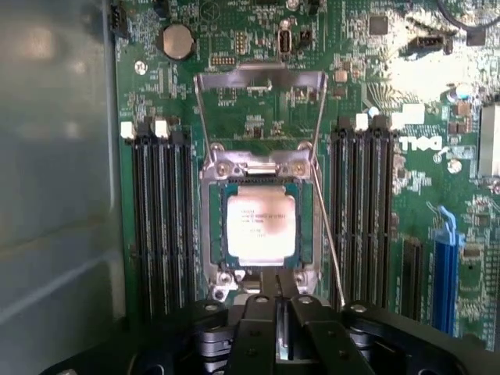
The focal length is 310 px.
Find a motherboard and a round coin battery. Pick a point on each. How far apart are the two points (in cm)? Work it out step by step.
Motherboard: at (367, 94), depth ≈ 18.7 cm
Round coin battery: at (177, 41), depth ≈ 18.3 cm
Gap in the image plane ≈ 11.9 cm
Depth gap = 18.7 − 18.3 = 0.4 cm
Distance = √(gap in the image plane² + depth gap²) = √(11.9² + 0.4²) = 11.9 cm
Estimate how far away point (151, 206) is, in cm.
19.4
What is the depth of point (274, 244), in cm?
19.0
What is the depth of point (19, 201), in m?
0.12
